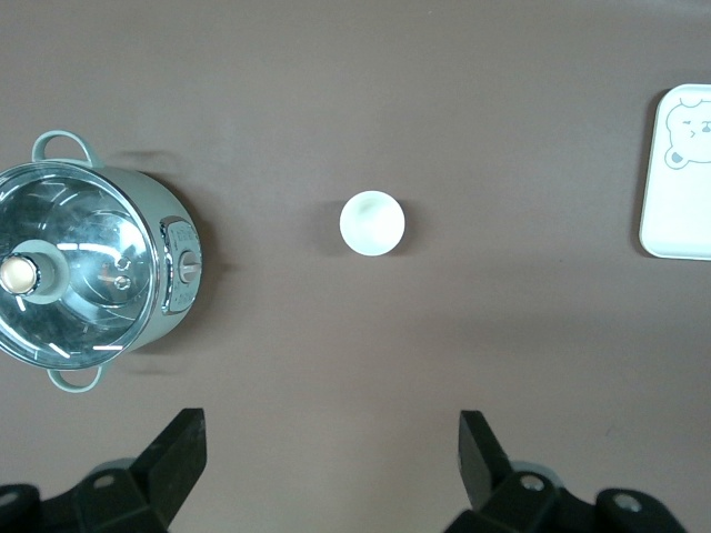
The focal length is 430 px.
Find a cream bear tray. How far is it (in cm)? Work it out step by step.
Position in the image: (674, 230)
Opposite edges: (675, 88), (675, 258)
Apparent size = 258 - 88 = 170 px
Actual size ≈ 21.9 cm
Distance from the camera = focal length · actual size / apparent size = 430 · 21.9 / 170 = 55.4 cm
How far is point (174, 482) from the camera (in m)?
0.128
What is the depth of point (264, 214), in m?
0.605
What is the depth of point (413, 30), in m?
0.562
